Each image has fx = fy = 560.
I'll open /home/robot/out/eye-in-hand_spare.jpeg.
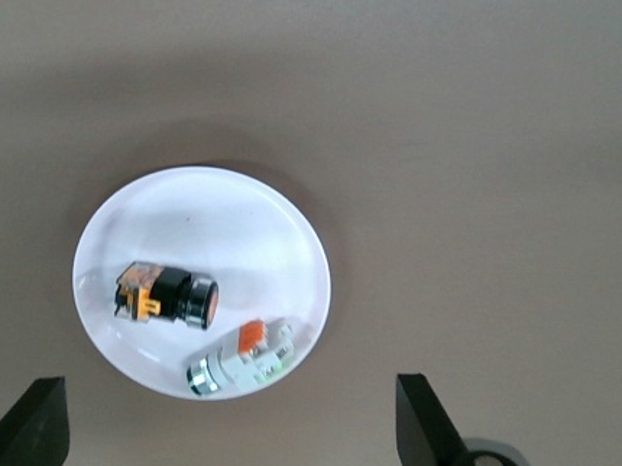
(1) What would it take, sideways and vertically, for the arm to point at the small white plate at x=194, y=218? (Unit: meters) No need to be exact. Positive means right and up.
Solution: (-0.04, 0.01)
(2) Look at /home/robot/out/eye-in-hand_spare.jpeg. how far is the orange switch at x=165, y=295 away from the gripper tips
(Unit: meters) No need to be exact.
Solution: 0.22
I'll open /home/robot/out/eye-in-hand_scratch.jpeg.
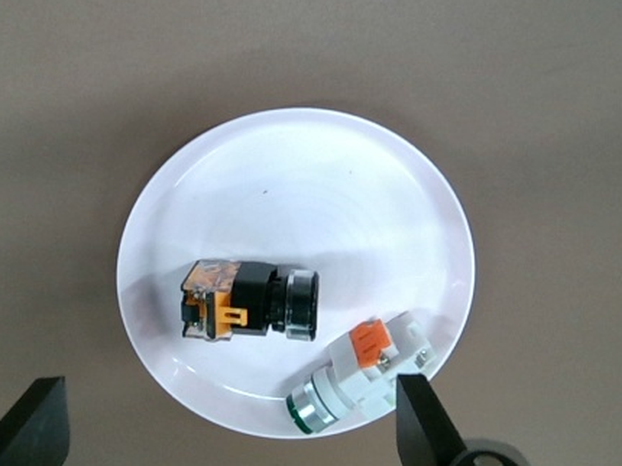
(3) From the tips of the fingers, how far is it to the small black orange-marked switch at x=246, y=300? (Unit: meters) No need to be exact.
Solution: 0.10
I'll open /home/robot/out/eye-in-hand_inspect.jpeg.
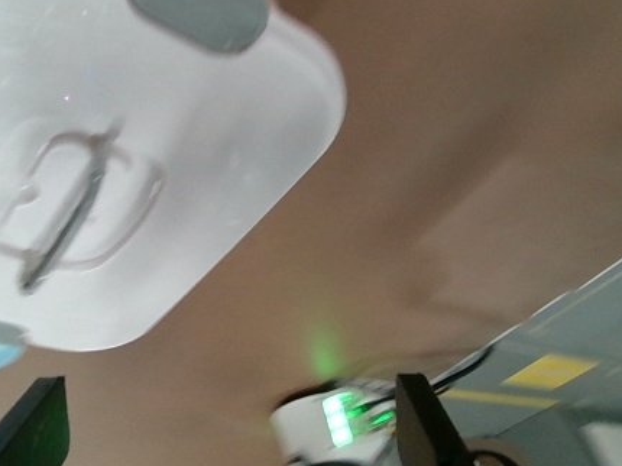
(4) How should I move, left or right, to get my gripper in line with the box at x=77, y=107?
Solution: left
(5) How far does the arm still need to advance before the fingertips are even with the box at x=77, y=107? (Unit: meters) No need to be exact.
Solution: 0.13
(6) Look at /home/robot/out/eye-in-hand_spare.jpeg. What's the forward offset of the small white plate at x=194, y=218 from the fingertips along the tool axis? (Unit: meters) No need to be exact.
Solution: 0.24
